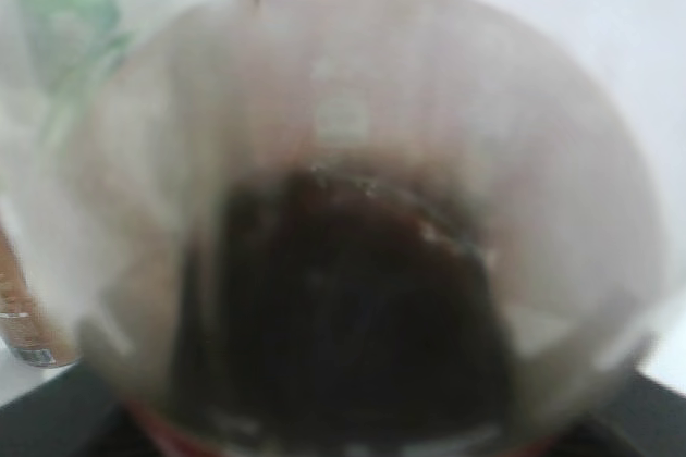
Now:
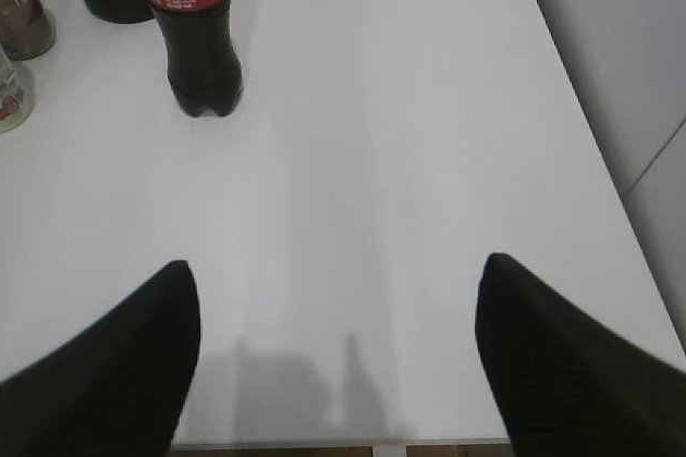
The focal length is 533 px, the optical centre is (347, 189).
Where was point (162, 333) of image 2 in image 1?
on the gripper
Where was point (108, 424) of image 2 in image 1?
on the gripper
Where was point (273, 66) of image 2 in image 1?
out of view
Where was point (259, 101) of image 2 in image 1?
out of view
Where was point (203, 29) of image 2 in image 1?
out of view
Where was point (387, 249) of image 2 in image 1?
out of view
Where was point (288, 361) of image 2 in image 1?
out of view
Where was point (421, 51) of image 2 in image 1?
out of view
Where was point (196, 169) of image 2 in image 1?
out of view
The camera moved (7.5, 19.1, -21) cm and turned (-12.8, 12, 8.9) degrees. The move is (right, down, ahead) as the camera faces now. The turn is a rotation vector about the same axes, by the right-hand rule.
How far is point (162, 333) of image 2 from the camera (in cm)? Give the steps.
In image 1: it moves with the camera, so can't triangulate
Estimated depth ≈ 9.7 cm
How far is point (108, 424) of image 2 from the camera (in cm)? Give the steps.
In image 1: it moves with the camera, so can't triangulate
Estimated depth ≈ 7.7 cm
